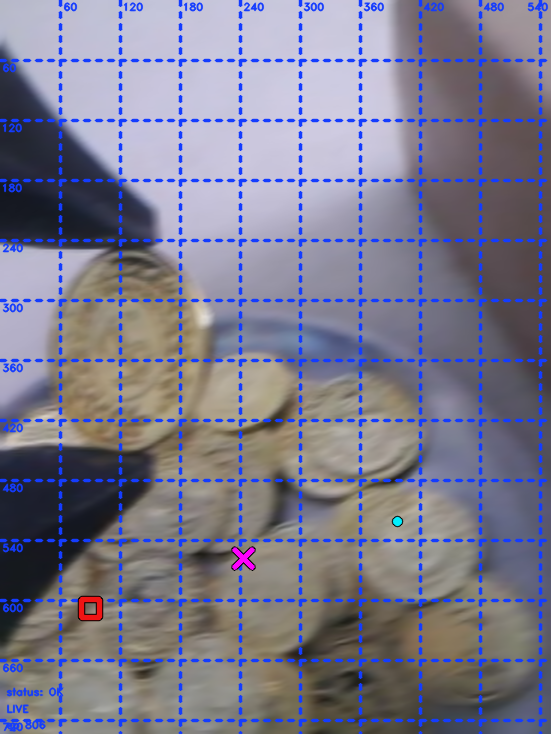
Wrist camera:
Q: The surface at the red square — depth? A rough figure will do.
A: around 228 millimetres
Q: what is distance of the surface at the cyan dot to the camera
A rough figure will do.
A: around 222 millimetres
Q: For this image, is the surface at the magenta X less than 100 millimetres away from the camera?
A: no
